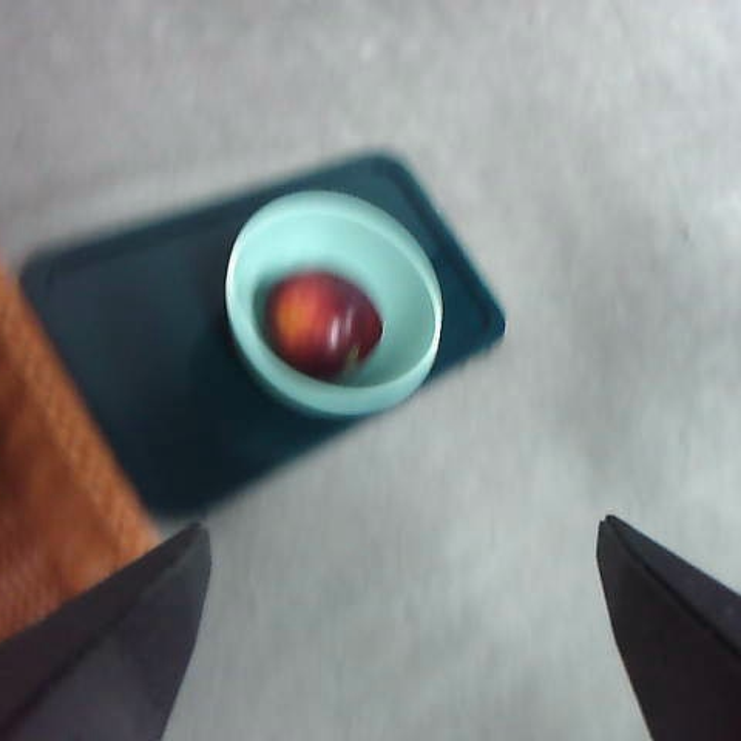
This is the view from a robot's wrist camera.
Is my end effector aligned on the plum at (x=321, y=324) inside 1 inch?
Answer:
no
